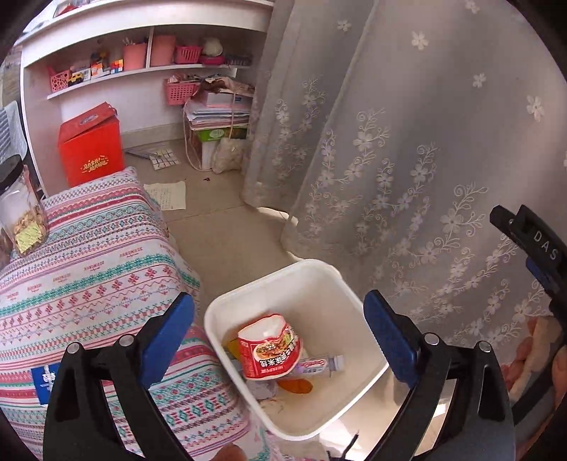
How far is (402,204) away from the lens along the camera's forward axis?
415 mm

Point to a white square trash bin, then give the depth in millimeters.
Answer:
[248, 305], 334 millimeters

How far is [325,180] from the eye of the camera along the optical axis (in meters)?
0.463

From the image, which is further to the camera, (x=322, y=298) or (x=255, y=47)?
(x=255, y=47)

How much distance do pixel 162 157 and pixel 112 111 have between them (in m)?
0.379

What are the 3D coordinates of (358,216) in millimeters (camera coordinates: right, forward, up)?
(195, 513, 43)

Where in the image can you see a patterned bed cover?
[88,276]

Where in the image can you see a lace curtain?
[407, 142]

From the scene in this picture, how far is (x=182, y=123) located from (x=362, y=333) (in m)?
1.242

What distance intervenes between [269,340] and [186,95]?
3.259 feet

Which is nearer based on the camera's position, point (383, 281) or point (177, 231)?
point (383, 281)

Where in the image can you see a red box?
(92, 145)

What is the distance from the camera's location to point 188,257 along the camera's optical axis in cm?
61.0

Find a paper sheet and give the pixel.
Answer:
(170, 195)

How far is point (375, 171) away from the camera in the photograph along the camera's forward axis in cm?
41.9

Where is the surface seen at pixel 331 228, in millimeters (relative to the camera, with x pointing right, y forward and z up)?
(135, 547, 15)

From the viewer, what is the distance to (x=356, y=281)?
53.0cm

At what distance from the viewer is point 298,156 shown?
62.8cm

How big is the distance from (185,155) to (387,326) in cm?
109.4

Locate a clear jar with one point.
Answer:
(21, 209)

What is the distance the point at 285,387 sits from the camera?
0.383m

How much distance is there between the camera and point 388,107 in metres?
0.316
